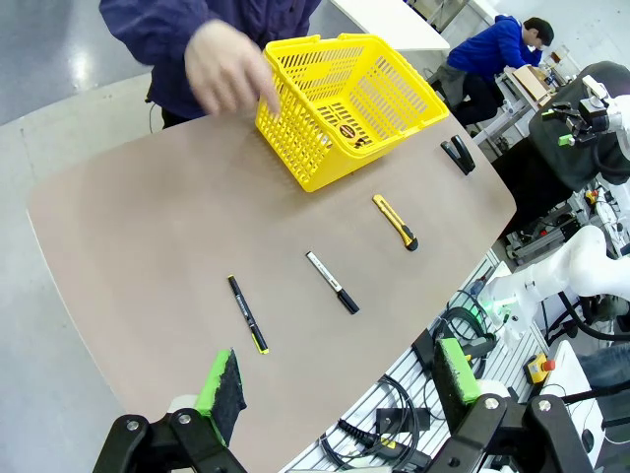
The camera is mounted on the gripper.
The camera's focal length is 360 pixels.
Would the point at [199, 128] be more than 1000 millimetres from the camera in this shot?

no

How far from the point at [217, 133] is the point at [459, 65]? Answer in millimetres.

They're about 2207 millimetres apart.

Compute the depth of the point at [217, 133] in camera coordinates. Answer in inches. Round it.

Close to 26 inches.

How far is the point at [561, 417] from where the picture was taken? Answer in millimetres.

It's roughly 75 millimetres from the lens.

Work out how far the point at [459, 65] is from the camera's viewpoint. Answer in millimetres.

About 2178 millimetres from the camera.

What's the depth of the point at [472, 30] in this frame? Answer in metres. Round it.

About 3.01 metres from the camera.

